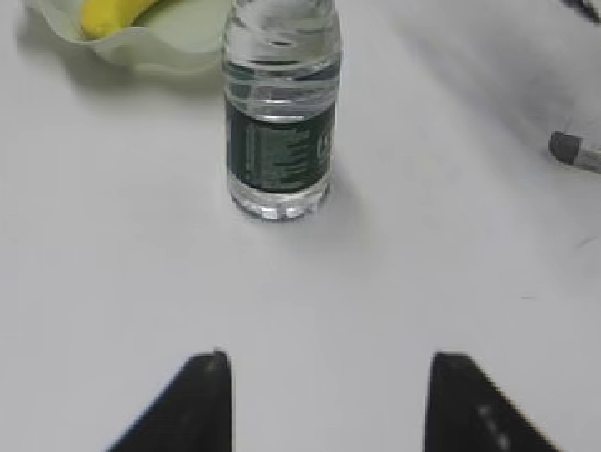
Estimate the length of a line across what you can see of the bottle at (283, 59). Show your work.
True span: about 5.5 cm
Edge pixels: (223, 59), (341, 59)
Apparent span = 341 - 223 = 118 px
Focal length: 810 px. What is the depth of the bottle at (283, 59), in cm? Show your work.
Depth = focal length * true span / apparent span = 810 * 5.5 / 118 = 37.8 cm
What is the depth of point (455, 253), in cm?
44.4
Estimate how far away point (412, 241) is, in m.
0.45
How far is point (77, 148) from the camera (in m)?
0.48
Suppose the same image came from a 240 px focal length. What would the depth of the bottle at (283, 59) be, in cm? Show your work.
Depth = focal length * true span / apparent span = 240 * 5.5 / 118 = 11.2 cm
